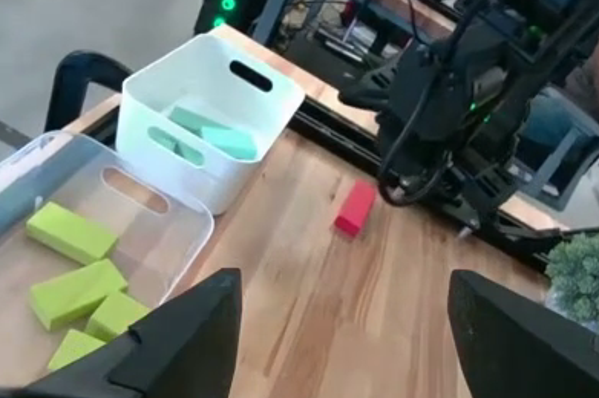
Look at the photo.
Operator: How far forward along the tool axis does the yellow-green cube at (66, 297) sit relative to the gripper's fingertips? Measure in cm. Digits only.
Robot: 19.7
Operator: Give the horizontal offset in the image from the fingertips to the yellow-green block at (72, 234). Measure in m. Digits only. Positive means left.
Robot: +0.190
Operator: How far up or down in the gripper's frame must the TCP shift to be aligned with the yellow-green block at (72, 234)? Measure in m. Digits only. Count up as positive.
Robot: -0.091
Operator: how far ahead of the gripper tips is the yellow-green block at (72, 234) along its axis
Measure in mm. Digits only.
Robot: 247
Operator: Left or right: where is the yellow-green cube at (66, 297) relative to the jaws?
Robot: left
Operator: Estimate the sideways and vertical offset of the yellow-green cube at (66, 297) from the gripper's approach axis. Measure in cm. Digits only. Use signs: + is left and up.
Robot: +17.5, -11.6
